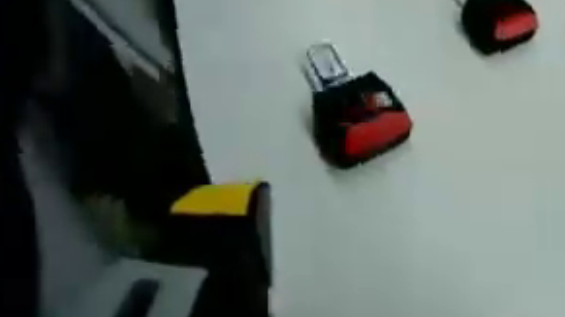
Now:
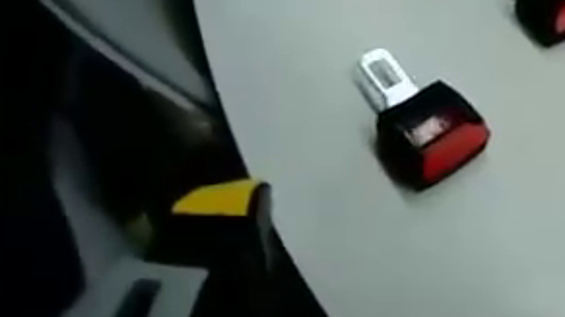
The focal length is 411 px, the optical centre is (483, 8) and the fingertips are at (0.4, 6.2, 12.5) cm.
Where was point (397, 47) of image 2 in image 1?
[344, 43]
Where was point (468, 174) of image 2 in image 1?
[392, 159]
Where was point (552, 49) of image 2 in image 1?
[494, 57]
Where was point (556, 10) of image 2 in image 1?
[496, 20]
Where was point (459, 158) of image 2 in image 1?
[382, 142]
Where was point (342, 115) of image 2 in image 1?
[286, 98]
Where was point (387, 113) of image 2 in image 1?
[321, 95]
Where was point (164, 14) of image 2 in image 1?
out of view
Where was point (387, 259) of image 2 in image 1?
[319, 237]
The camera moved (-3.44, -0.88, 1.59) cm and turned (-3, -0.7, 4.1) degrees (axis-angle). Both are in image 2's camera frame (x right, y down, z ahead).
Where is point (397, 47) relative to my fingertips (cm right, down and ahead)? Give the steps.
Same point in image 1: (344, 43)
Lens distortion: small
Corrected for the turn = (344, 43) rotated by (3, 0.7, -4.1) degrees = (352, 31)
Shift in x = 352 - 397 = -45 px
Pixels from centre = 352 - 483 = -131 px
Depth = (focal length * move right - pixels from centre * move ahead) / shift = (411 * (-3.44) - (-131) * 1.59) / (-45) = (-1413.84 - (-208.29)) / (-45) = -1205.55 / (-45) = 26.8 cm
Right of the camera = (x - centre x) * depth / focal length = (397 - 483) * 26.8 / 411 = -5.6 cm
Down from the camera = (y - centre y) * depth / focal length = (47 - 8) * 26.8 / 411 = 2.5 cm
From the fingertips = (right, down, depth) - fingertips = (-5.6, 2.5, 26.8) - (0.4, 6.2, 12.5) = (-6.0, -3.7, 14.3) cm
Is that point where the fingertips would close? no
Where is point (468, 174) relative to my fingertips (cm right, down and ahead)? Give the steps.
Same point in image 1: (392, 159)
Lens distortion: large, but it mostly cancels out here
Corrected for the turn = (392, 159) rotated by (3, 0.7, -4.1) degrees = (409, 140)
Shift in x = 409 - 468 = -59 px
Pixels from centre = 409 - 483 = -74 px
Depth = (focal length * move right - pixels from centre * move ahead) / shift = (411 * (-3.44) - (-74) * 1.59) / (-59) = (-1413.84 - (-117.66)) / (-59) = -1296.18 / (-59) = 22.0 cm
Right of the camera ≈ -0.8 cm
Down from the camera ≈ 9.3 cm
From the fingertips = (right, down, depth) - fingertips = (-0.8, 9.3, 22.0) - (0.4, 6.2, 12.5) = (-1.2, 3.1, 9.5) cm
Is that point where the fingertips would close? no
